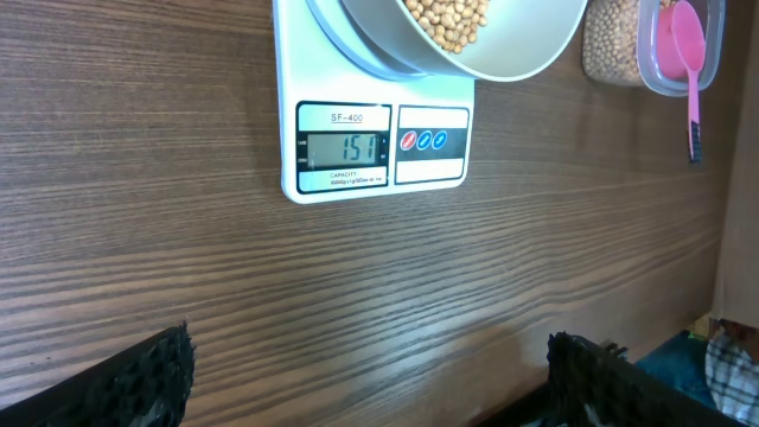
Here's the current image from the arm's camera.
right shift needed to reach the bowl located at (525, 36)? Reply YES or NO.
YES
What move do the gripper fingers need, in their own frame, to reach the container located at (620, 63) (mm)? Answer in a sentence.
The displacement from the fingertips to the container located at (620, 63) in the end-effector frame is 234 millimeters to the right, 41 millimeters up and 328 millimeters forward.
Camera view: the display located at (336, 148) left or right of the gripper? Answer in a sentence.
From the hand's current position, the display located at (336, 148) is to the left.
